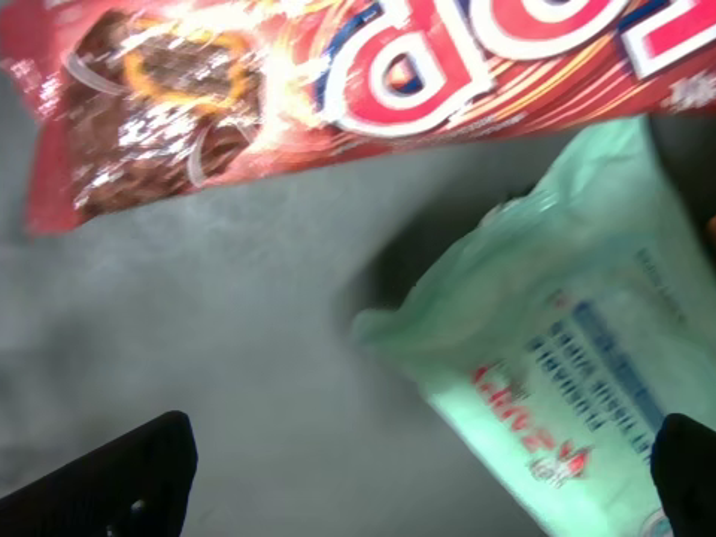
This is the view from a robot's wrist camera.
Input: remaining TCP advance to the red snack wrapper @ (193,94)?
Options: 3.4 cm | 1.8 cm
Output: 3.4 cm
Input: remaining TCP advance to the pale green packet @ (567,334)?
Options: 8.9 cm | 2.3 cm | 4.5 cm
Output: 2.3 cm
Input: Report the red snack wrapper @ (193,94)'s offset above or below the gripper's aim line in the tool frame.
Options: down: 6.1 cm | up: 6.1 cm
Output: up: 6.1 cm
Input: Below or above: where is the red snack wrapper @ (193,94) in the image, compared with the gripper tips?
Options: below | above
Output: above
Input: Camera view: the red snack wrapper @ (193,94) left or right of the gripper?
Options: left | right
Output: left
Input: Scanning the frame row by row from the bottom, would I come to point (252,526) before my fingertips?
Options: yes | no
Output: yes
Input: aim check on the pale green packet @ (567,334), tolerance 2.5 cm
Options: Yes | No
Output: No
